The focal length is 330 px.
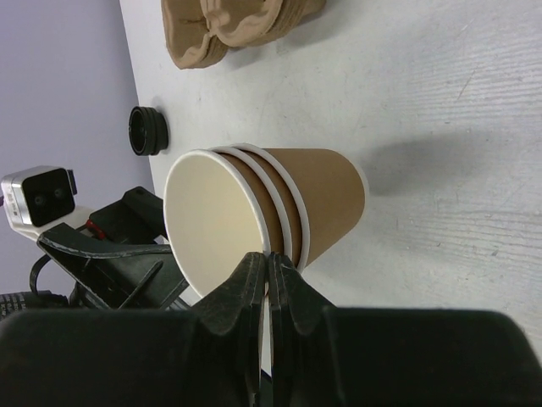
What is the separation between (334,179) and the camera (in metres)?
0.19

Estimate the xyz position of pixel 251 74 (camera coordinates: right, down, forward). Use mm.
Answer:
(-21, -147, 381)

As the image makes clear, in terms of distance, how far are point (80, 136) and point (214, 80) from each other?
42.1 cm

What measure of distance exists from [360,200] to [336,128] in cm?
10.5

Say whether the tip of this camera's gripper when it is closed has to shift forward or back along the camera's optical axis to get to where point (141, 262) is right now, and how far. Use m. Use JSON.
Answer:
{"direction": "forward", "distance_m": 0.081}

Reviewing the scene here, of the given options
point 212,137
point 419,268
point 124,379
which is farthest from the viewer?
point 212,137

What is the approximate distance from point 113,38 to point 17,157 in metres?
0.32

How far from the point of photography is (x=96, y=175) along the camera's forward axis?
28.87 inches

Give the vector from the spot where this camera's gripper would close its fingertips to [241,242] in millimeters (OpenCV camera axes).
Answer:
(-14, 7, 60)

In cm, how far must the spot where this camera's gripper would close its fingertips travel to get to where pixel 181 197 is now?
7.2

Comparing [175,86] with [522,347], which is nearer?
[522,347]

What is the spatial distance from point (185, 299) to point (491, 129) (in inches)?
25.75

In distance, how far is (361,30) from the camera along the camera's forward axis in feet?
0.84

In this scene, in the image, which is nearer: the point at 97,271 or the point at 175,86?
the point at 97,271

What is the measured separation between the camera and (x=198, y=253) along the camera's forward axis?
0.21 m

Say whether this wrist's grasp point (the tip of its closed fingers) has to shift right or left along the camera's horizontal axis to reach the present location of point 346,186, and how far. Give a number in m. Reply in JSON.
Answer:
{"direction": "right", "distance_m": 0.049}

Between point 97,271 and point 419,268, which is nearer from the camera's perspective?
point 97,271

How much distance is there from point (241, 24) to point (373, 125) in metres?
0.14

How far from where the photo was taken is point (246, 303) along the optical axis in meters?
0.09

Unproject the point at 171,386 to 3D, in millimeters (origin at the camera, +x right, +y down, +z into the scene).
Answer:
(-8, 16, 29)

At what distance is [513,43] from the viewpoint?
18.4 cm

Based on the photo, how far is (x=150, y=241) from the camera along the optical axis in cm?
29.7

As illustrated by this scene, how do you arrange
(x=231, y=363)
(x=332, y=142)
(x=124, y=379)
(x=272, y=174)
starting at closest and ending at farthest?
(x=124, y=379) → (x=231, y=363) → (x=272, y=174) → (x=332, y=142)

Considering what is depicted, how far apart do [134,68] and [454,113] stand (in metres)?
0.66

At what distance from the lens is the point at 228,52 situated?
407 mm

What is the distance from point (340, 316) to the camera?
0.03 meters

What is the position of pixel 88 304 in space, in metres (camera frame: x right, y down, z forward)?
(-0.150, 0.085, 0.274)
